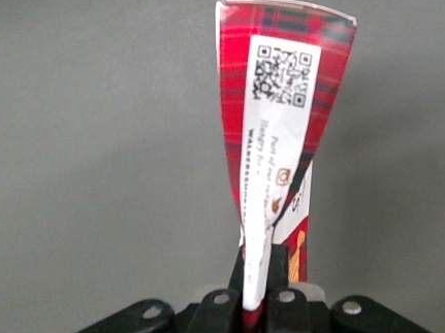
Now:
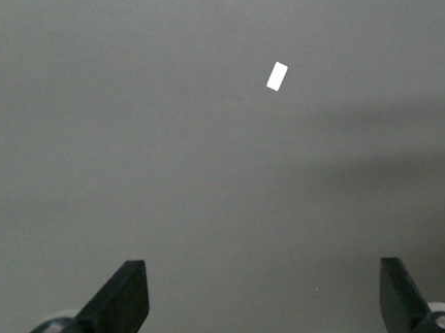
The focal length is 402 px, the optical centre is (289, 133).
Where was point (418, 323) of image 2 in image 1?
on the gripper
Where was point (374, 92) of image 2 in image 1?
[414, 181]
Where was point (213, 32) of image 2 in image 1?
[167, 155]
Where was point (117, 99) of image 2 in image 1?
[48, 283]
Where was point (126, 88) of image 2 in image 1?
[58, 263]
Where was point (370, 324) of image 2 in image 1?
out of view
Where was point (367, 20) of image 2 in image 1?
[380, 86]
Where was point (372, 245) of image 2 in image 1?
out of view
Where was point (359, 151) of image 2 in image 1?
[414, 265]
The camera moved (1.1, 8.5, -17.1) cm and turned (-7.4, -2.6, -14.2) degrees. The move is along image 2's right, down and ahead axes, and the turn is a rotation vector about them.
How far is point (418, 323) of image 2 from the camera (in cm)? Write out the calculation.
Match in image 1: it moves with the camera, so can't triangulate
Estimated depth ~ 10.6 cm
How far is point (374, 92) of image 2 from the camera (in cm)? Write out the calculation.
Match in image 1: (414, 181)
Lens distortion: small
Corrected for the turn = (414, 181) rotated by (7.4, 2.6, 14.2) degrees = (423, 161)
Parallax in y = 161 - 92 = 69 px
Pixels from centre = 161 - 133 = 28 px
Depth = (focal length * move down - pixels from centre * move ahead) / parallax = (402 * 8.5 - 28 * (-17.1)) / 69 = (3417 - (-478.8)) / 69 = 3895.8 / 69 = 56.5 cm
